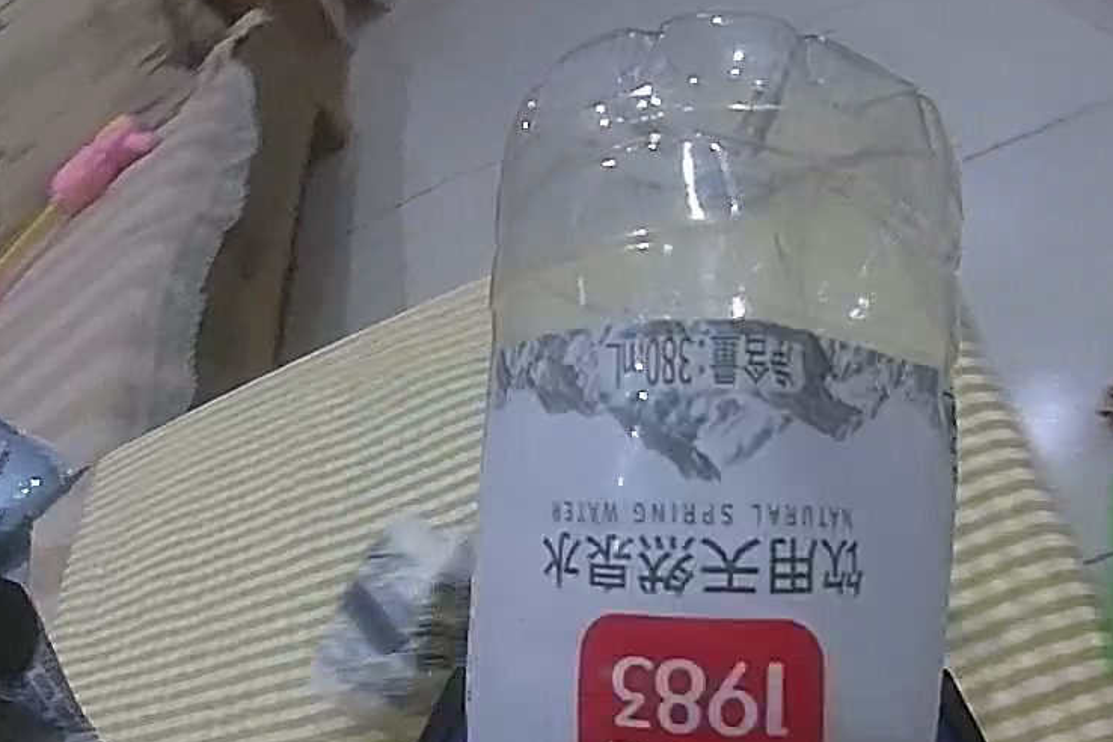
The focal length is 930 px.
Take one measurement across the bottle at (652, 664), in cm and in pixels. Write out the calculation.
Actual span ≈ 5.1 cm
Endpoints: (467, 654), (940, 682)
Span in pixels = √((940 − 467)² + (682 − 654)²) = 474 px
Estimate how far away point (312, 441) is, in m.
0.483
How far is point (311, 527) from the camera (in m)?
0.439
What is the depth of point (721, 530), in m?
0.086
